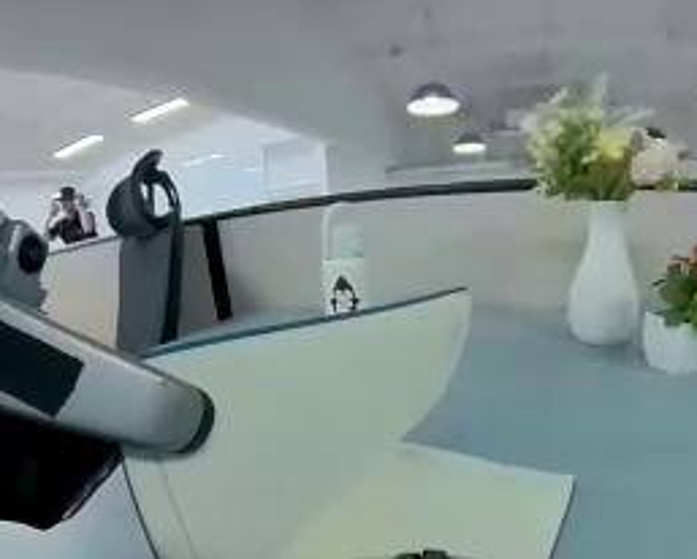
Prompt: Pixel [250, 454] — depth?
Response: 0.13 m

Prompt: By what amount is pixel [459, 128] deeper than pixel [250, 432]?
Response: 6.28 m

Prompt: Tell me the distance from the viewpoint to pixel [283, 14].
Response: 3.98 m

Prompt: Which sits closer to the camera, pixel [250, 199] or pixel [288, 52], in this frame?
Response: pixel [288, 52]

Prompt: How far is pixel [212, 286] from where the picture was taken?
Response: 1.07 m

